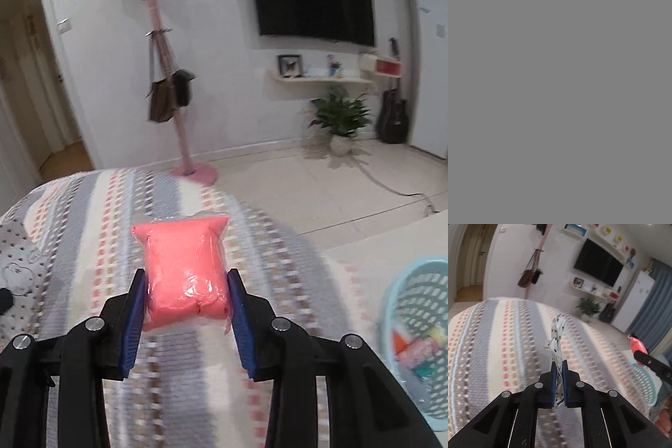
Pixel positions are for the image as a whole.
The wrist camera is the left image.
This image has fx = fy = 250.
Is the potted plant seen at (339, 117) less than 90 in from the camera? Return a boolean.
True

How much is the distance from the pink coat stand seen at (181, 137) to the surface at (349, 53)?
~155.1 cm

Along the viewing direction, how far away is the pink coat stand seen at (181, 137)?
~150.8 cm

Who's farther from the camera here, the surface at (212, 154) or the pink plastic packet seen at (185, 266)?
The surface at (212, 154)

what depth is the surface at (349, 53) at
~147.0 cm

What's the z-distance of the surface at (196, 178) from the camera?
~167.0 cm

